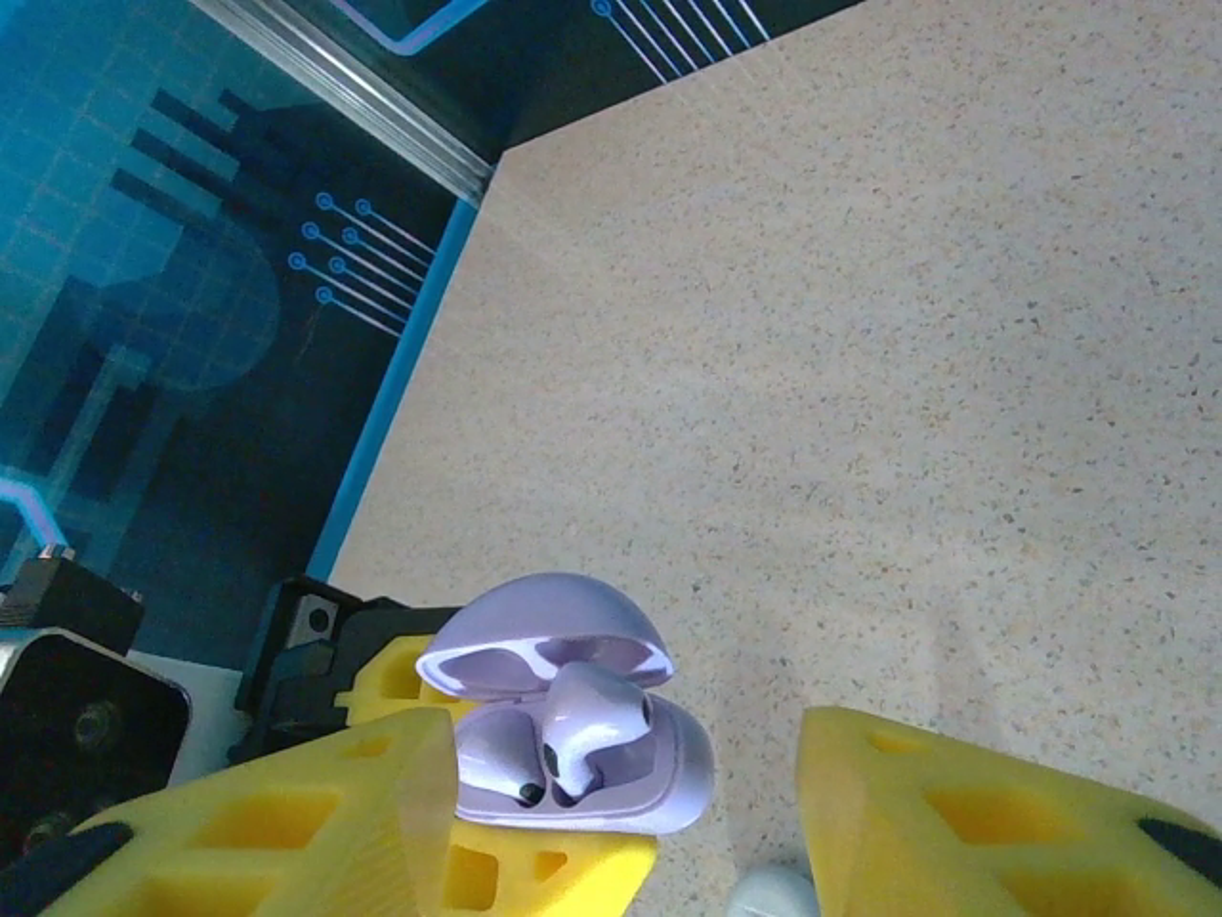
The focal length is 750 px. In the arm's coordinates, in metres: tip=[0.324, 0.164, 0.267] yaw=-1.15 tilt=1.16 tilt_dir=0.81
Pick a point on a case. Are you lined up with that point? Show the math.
Case: pixel (631, 774)
Going straight down, the gripper lands at: (1113, 860)
Gap right in the image ≈ -0.017 m
Gap up in the image ≈ 0.001 m
Image right, in the arm's axes = (cos(yaw), sin(yaw)) = (cos(-1.15), sin(-1.15)) = (0.408, -0.913)
Image up, in the arm's axes = (-sin(yaw), cos(yaw)) = (0.913, 0.408)
Move = gap right × image right + gap up × image up = -0.017 × (0.408, -0.913) + 0.001 × (0.913, 0.408) = (-0.006, 0.016) m
Goal = tip + move = (0.324, 0.164) + (-0.006, 0.016) = (0.318, 0.180) m
Length of the move = √((-0.006)² + 0.016²) = 0.017 m
Lined up (within 0.02 m)? 0.017 < 0.02, so yes
